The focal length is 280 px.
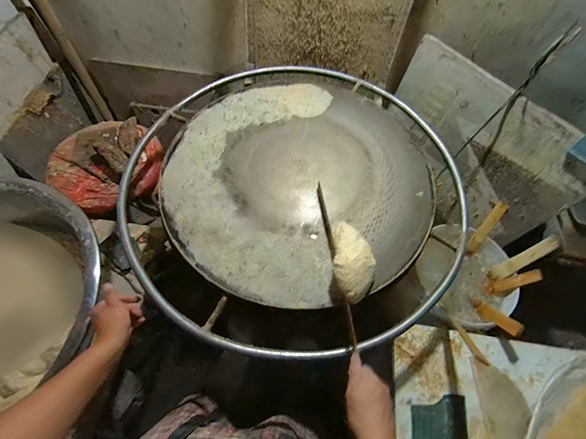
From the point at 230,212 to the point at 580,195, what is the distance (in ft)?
2.848

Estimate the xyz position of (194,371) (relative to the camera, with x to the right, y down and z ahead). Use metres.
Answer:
(-0.395, 0.609, 1.141)

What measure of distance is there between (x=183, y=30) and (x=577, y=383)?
1.474 m

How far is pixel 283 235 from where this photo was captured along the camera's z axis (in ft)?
1.971

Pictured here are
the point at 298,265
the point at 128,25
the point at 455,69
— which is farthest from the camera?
the point at 128,25

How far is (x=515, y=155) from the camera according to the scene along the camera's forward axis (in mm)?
805

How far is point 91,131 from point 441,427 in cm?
119.7

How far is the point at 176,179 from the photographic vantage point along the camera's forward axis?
64.9 cm

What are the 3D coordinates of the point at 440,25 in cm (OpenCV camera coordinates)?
(44.1, -58.1, 85.1)

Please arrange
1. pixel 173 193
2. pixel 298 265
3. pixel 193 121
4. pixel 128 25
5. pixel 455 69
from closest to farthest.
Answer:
pixel 298 265, pixel 173 193, pixel 193 121, pixel 455 69, pixel 128 25

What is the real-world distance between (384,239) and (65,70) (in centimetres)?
126.1

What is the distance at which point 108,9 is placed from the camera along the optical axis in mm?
913

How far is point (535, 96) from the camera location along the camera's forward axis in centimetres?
103.3

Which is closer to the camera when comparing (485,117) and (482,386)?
(482,386)

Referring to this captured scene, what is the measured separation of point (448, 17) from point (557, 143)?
1.532 feet

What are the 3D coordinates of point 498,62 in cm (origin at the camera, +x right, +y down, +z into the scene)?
(65.7, -50.2, 90.9)

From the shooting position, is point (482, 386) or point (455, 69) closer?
point (482, 386)

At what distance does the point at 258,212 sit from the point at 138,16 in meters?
0.883

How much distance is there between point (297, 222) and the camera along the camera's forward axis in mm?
616

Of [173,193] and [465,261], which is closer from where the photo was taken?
[173,193]

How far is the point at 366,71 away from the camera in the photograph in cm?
98.7

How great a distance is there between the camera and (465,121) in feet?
2.801

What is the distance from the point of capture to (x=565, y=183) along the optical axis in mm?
736
